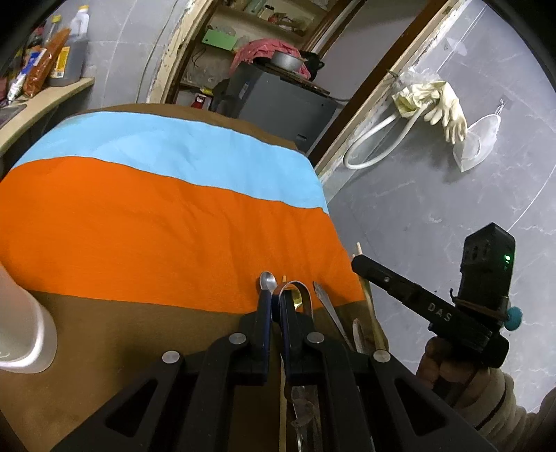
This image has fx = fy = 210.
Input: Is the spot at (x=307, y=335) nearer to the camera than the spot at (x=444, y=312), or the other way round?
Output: spot at (x=307, y=335)
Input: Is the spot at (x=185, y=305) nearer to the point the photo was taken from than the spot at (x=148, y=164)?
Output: yes
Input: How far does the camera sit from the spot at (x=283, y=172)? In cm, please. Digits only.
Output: 34.3
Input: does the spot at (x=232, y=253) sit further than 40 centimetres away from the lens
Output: no
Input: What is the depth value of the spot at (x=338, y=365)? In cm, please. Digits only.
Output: 6.0
